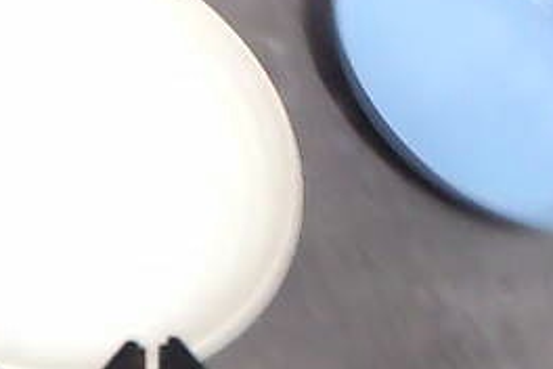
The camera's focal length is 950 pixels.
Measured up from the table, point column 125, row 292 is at 0 centimetres.
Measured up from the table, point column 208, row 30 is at 2 centimetres.
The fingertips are 22 centimetres off the table.
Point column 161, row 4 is 2 centimetres above the table.
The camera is 34 centimetres above the table.
